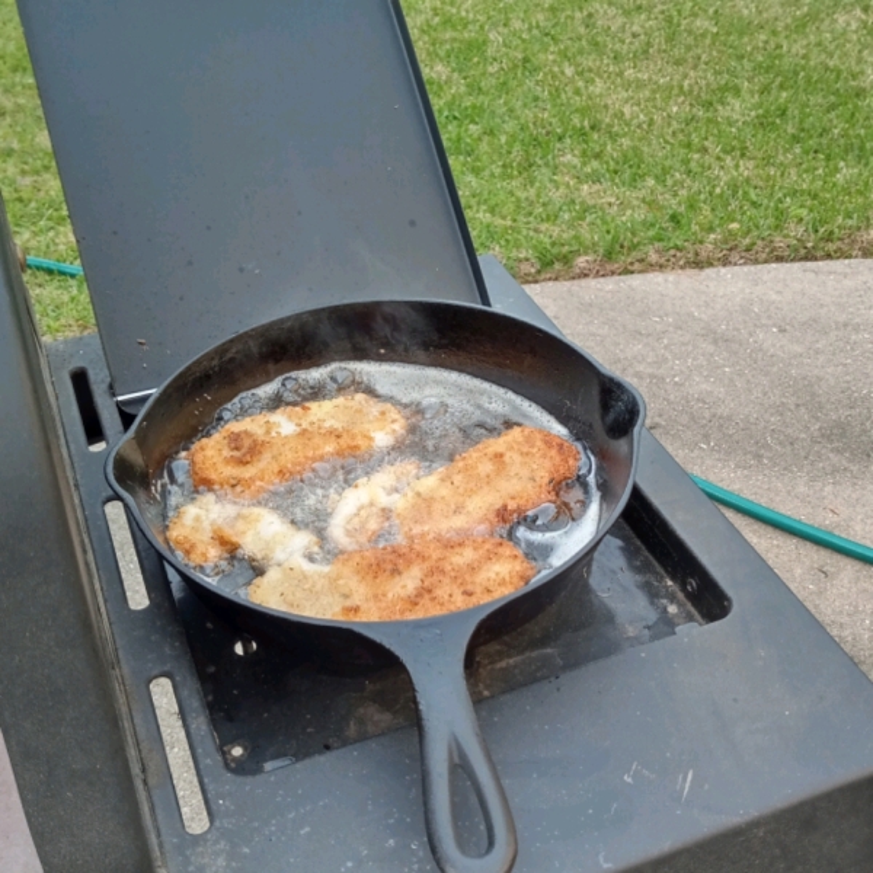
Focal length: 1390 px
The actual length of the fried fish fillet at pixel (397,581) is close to 131 millimeters.
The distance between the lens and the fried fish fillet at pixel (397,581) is 630 millimeters.
